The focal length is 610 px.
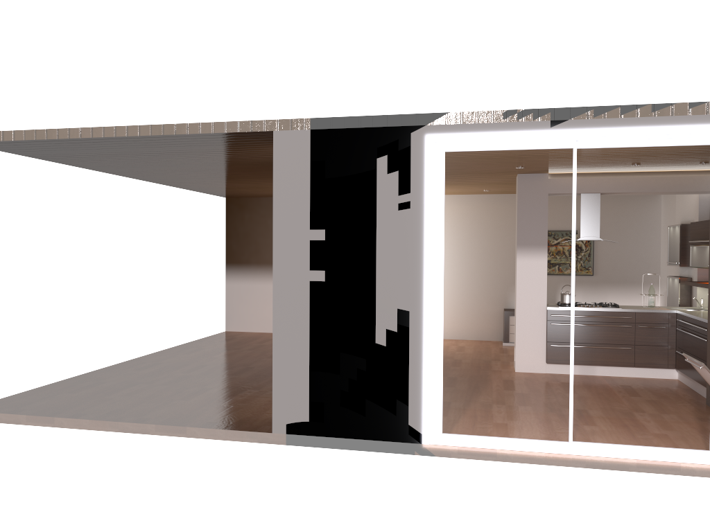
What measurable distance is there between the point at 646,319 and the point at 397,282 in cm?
440

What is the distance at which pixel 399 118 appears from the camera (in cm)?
521

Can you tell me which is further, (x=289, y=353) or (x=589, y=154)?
(x=589, y=154)

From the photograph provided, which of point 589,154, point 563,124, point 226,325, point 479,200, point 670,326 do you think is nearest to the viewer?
point 563,124

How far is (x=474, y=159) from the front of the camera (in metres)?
7.07

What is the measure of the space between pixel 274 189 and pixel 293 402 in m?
1.90

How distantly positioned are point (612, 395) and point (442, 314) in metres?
3.10

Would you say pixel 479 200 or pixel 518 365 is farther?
pixel 479 200

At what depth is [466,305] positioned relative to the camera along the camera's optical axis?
11.4 metres

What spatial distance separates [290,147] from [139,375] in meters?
4.24

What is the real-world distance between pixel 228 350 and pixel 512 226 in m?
5.49

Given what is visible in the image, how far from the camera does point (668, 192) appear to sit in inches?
315

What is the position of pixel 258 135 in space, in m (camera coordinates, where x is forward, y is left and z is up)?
(5.67, 0.89, 1.20)

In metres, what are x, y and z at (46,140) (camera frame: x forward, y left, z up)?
(6.03, 3.03, 1.23)

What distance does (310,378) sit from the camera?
5427 millimetres

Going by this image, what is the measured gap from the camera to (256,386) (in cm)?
738

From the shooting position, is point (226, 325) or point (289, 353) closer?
point (289, 353)

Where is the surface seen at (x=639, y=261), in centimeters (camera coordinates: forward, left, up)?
(1077, -498, 8)

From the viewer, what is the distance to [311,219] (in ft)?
17.7

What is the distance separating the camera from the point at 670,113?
4.76 meters

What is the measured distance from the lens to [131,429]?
5813mm

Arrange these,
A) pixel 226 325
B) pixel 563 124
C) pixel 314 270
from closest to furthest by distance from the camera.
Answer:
pixel 563 124 < pixel 314 270 < pixel 226 325

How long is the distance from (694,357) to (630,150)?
265 centimetres
